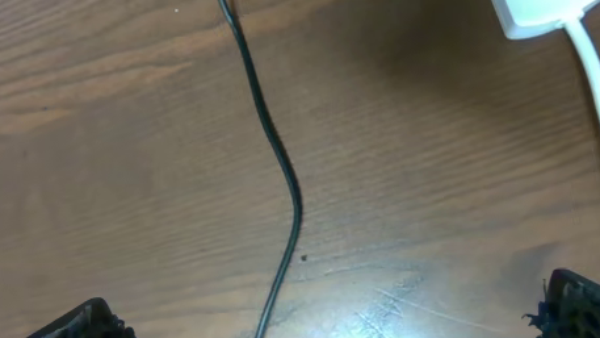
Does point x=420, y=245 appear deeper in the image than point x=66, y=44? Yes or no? no
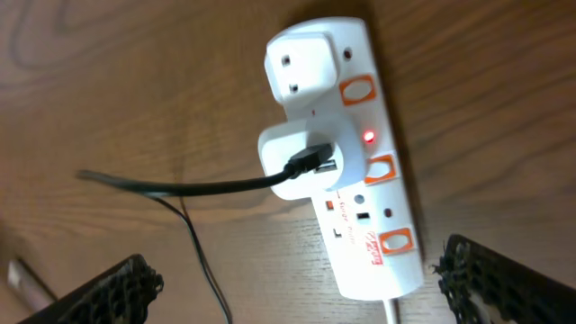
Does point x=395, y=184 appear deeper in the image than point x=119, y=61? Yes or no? no
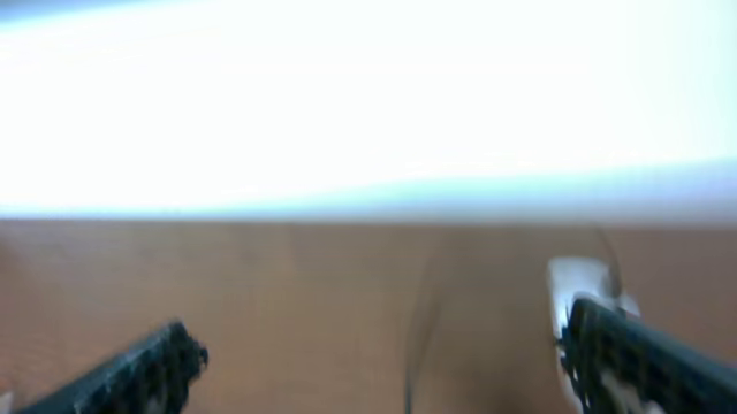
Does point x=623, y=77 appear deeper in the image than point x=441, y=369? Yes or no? yes
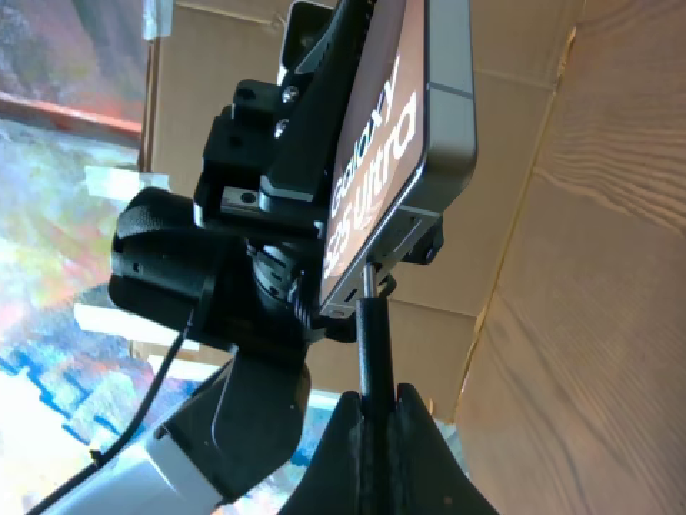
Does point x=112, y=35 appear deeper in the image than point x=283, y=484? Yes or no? no
